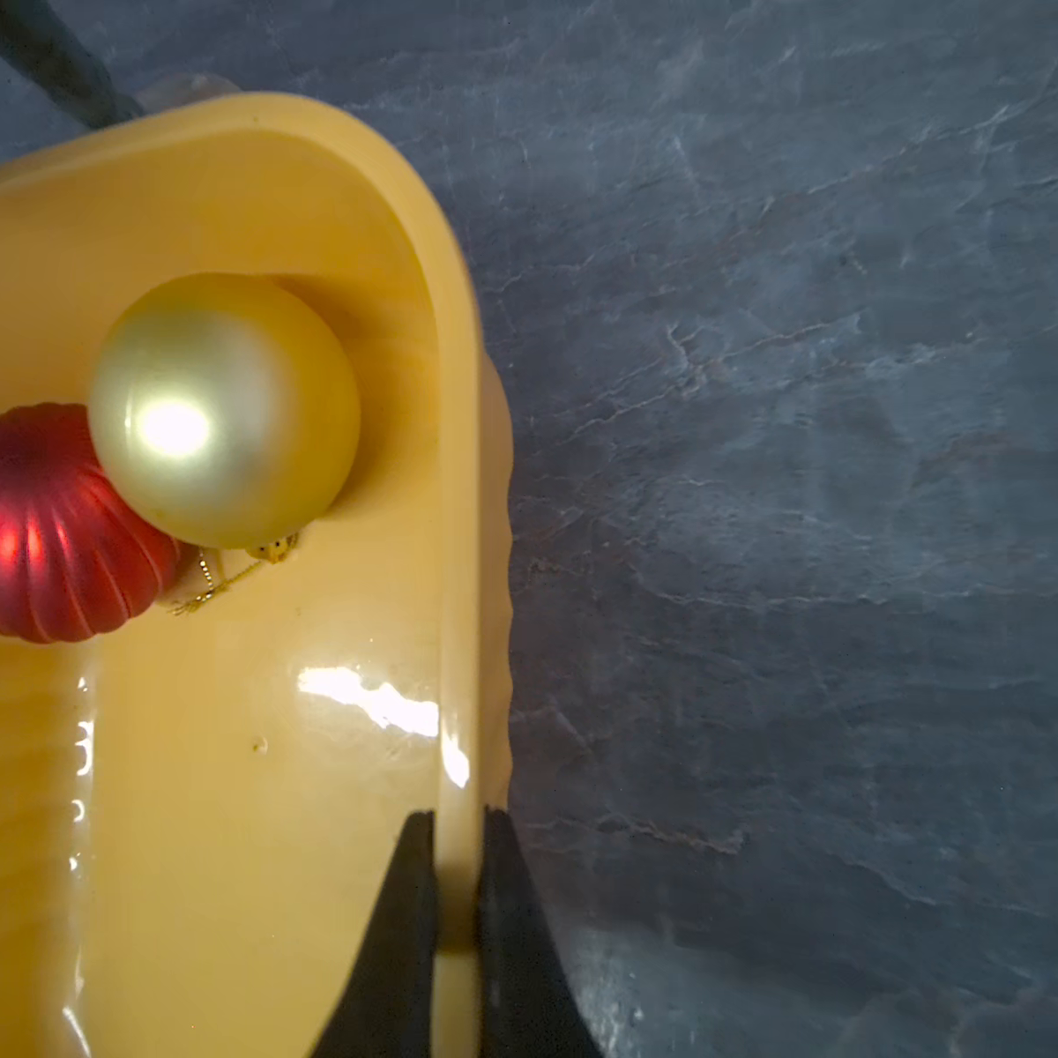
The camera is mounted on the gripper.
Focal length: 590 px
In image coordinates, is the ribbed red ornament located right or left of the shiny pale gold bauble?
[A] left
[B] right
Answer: [A]
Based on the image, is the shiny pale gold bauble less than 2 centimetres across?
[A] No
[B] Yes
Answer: [A]
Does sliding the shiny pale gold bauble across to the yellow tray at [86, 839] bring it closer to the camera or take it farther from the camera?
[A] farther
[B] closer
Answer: [A]
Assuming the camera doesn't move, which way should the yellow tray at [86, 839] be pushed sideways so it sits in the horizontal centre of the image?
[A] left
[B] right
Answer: [B]
